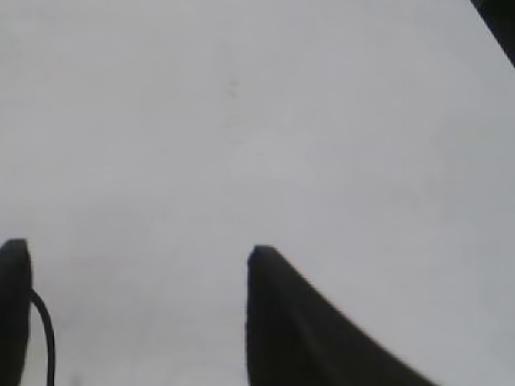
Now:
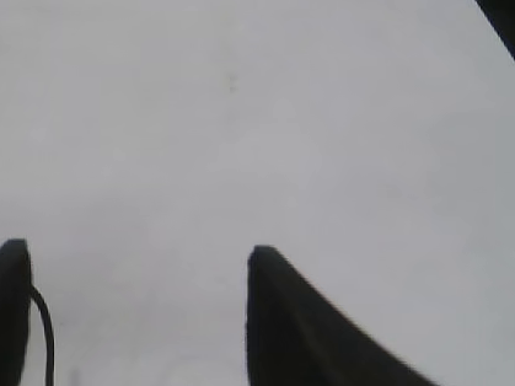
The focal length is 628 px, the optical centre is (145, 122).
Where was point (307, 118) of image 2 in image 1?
[308, 124]
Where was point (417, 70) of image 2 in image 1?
[417, 77]
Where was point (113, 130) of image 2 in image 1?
[115, 136]
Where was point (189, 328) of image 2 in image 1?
[190, 333]
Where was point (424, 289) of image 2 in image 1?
[424, 295]
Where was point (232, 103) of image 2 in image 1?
[233, 110]
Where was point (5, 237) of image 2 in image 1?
[6, 238]
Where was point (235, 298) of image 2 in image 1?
[235, 303]
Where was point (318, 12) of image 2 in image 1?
[319, 20]
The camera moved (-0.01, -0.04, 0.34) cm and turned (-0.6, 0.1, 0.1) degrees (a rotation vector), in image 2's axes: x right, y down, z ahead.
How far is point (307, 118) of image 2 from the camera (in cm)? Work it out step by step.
Match in image 1: (308, 124)
Lens distortion: small
With the camera's turn undone = (308, 124) rotated by (0.6, -0.1, -0.1) degrees = (307, 117)
Disparity in y = 117 - 118 = -1 px, too small to triangulate
Depth by eye ≈ 45.8 cm
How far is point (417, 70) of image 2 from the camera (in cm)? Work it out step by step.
Match in image 1: (417, 77)
Lens distortion: small
With the camera's turn undone = (417, 77) rotated by (0.6, -0.1, -0.1) degrees = (416, 70)
Disparity in x = 416 - 417 = -1 px, too small to triangulate
Depth by eye ≈ 48.2 cm
